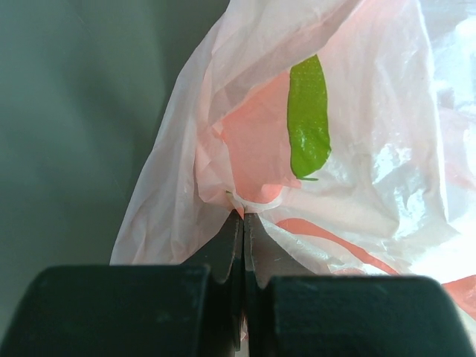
Looking at the green fruit seen at (308, 126), how wide is it? (Unit: inches) Answer: 0.8 inches
Can you estimate how far the green fruit seen at (308, 126) is from the bag seen at (321, 117)? (Unit: inches) Answer: 0.3 inches
What is the true length of the green fruit seen at (308, 126), not its size in pixels? (Unit: inches) Answer: 2.2 inches
